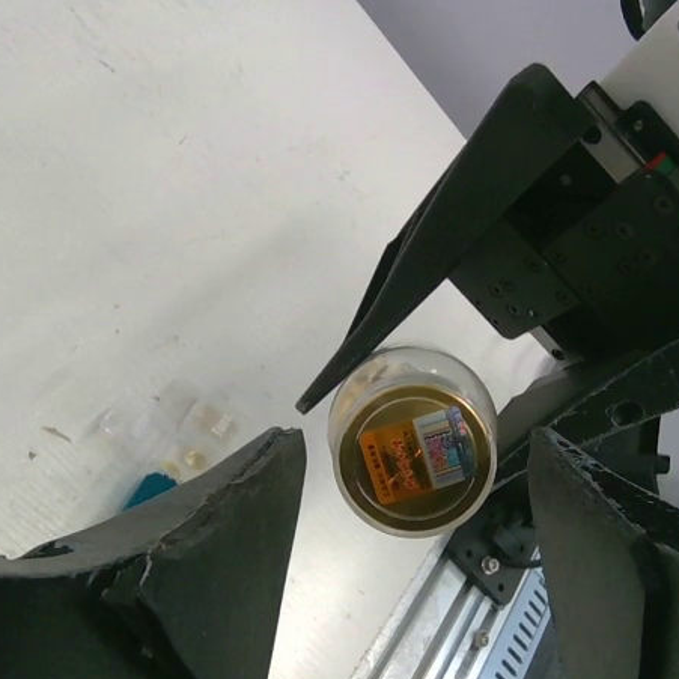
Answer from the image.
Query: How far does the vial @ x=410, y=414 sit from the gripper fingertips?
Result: 10 mm
